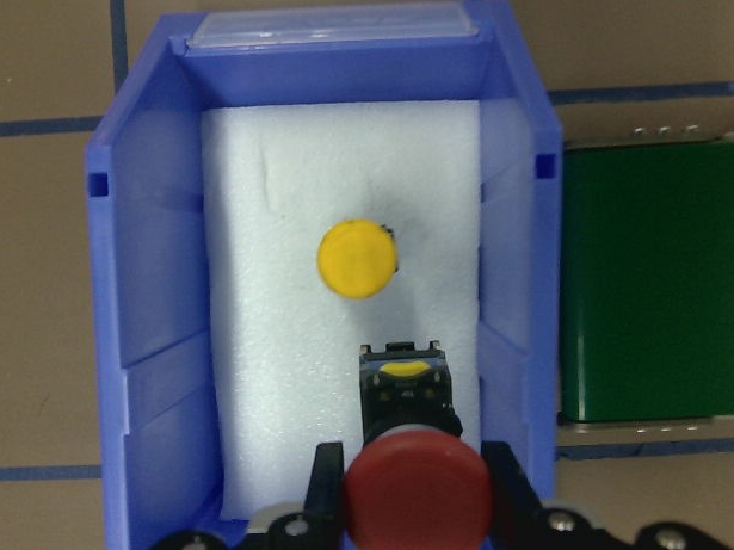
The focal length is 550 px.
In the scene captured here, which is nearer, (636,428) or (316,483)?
(316,483)

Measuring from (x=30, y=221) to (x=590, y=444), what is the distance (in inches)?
16.32

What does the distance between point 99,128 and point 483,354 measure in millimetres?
237

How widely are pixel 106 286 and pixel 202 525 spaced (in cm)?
17.8

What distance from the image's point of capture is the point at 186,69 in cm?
31.1

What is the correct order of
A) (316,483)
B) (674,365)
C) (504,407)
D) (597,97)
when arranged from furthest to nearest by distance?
(597,97), (674,365), (504,407), (316,483)

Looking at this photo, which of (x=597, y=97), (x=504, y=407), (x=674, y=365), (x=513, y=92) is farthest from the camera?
(x=597, y=97)

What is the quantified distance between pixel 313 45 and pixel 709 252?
246 millimetres

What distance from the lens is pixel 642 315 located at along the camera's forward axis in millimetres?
310

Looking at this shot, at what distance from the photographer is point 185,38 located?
11.73 inches

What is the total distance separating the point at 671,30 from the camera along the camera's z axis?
1.185ft

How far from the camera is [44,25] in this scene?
0.37 meters

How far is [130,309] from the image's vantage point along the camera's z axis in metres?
0.26

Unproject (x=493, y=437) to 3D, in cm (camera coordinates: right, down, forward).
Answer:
(7.3, 9.4, 31.8)

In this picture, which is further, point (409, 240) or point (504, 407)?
point (409, 240)

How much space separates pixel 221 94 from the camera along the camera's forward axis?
33.1 cm

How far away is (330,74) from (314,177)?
6.2 cm

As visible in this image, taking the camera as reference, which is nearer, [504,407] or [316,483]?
[316,483]

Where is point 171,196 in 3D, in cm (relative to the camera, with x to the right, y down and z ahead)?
(-10.7, -4.3, 30.4)

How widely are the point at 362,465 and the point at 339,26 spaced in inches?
9.30

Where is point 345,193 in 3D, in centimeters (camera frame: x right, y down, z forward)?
(-1.3, -5.0, 34.2)

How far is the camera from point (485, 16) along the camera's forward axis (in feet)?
0.98

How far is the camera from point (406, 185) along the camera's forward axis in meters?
0.34
